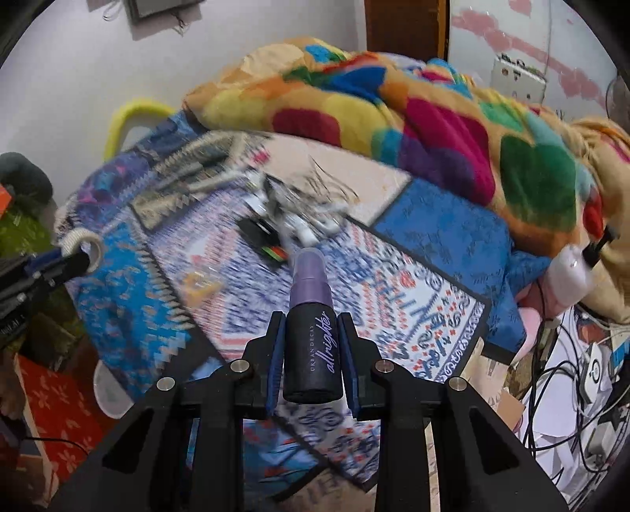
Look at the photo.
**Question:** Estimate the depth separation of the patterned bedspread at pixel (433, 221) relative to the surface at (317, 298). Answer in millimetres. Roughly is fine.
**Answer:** 104

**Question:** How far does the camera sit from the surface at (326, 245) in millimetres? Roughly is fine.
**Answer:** 217

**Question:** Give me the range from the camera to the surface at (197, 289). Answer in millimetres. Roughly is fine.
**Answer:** 208

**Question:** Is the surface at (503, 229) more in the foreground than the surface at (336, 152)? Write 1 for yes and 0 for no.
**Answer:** 1

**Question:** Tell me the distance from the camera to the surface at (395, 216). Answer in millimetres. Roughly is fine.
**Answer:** 228

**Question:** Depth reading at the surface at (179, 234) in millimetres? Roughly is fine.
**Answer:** 252

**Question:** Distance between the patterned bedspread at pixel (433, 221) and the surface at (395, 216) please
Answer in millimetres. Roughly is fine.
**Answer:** 40

